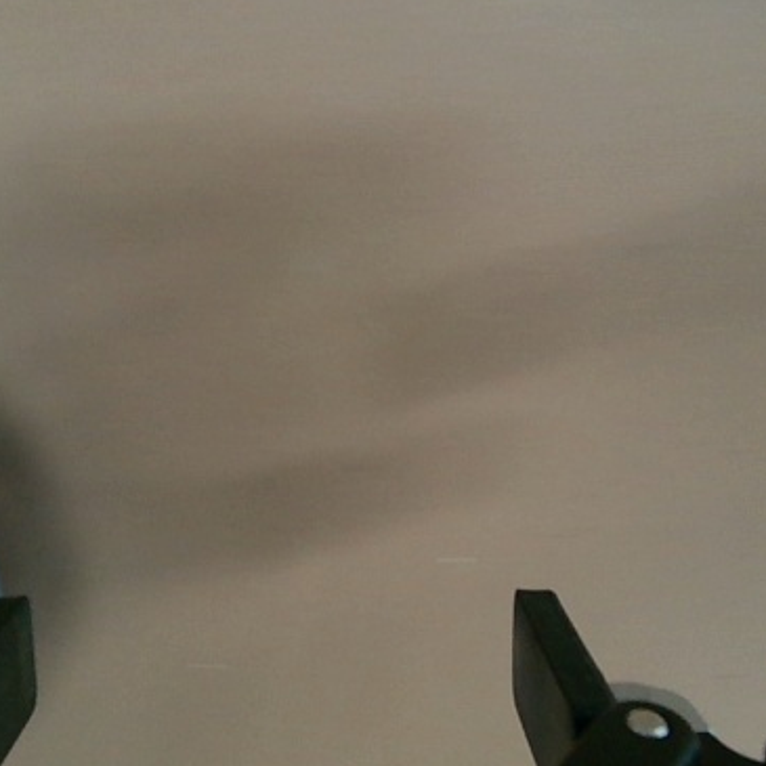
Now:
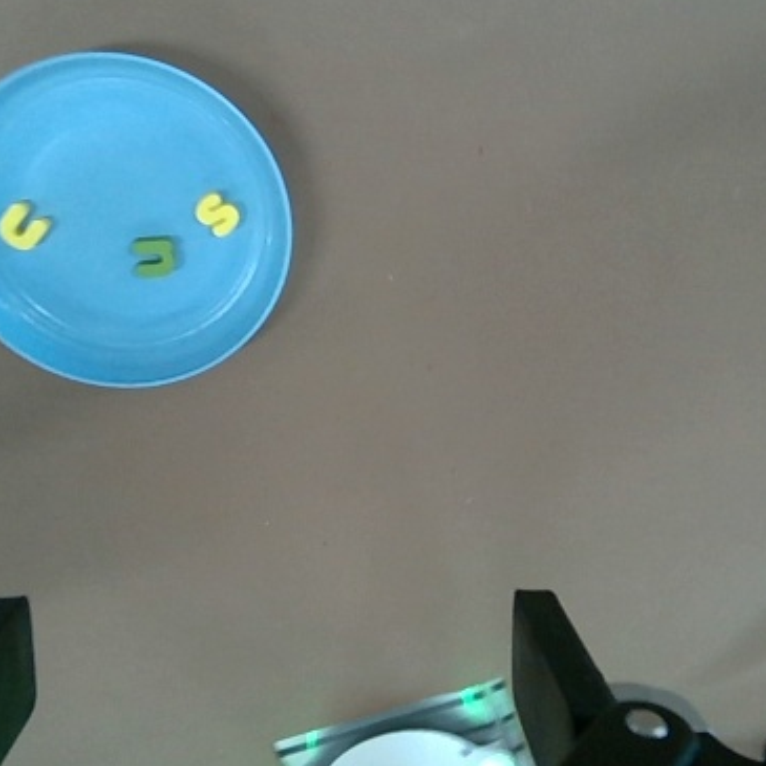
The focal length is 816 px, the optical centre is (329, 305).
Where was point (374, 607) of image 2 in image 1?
out of view
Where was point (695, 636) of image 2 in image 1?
out of view
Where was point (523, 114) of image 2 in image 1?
[446, 413]
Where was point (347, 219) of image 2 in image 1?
[125, 578]
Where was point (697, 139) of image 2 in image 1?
out of view
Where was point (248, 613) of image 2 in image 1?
out of view
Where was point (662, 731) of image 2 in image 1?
on the gripper
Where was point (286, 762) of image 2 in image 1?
out of view
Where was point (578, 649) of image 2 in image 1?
on the gripper
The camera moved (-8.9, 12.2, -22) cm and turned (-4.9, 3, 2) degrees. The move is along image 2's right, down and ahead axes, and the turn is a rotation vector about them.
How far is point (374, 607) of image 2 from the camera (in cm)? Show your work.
Match in image 1: out of view, so can't triangulate
Estimated depth ≈ 61.5 cm
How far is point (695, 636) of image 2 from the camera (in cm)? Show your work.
Match in image 1: out of view, so can't triangulate
Estimated depth ≈ 64.9 cm
